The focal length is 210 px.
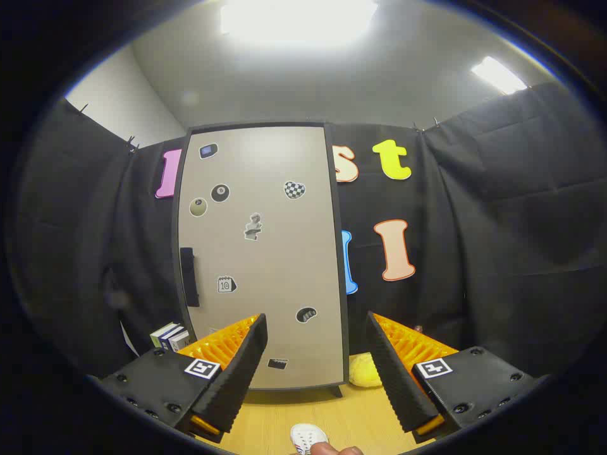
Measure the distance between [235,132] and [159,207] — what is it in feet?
2.19

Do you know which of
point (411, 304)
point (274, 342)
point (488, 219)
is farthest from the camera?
point (411, 304)

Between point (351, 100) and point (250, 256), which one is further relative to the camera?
point (351, 100)

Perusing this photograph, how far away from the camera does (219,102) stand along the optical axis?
1.49 m

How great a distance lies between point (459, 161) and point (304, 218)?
81.4 centimetres

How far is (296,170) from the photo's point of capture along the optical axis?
18.17 inches

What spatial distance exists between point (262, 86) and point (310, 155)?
1543mm

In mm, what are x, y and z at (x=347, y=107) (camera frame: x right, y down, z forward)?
(363, -1240, 1538)

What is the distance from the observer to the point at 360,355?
55.7 centimetres

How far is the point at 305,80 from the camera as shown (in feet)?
4.29

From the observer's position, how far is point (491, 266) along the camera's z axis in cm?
56.3

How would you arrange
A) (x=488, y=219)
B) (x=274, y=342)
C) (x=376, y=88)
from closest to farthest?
(x=274, y=342), (x=488, y=219), (x=376, y=88)

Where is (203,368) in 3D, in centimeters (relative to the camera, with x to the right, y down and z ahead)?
(-4.7, 7.1, 6.3)

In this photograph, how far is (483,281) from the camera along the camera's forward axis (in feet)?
1.92

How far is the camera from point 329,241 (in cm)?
44.8

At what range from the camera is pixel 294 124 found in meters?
0.48

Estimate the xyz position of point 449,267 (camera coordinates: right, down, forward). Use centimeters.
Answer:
(66.0, 20.5, 75.9)

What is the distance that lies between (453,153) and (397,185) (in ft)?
1.17

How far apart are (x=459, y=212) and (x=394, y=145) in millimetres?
555

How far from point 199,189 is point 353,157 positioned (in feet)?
2.65

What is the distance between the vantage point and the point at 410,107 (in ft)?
4.46

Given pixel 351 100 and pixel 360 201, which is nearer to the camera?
pixel 360 201

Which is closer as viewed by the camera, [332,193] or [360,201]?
[332,193]
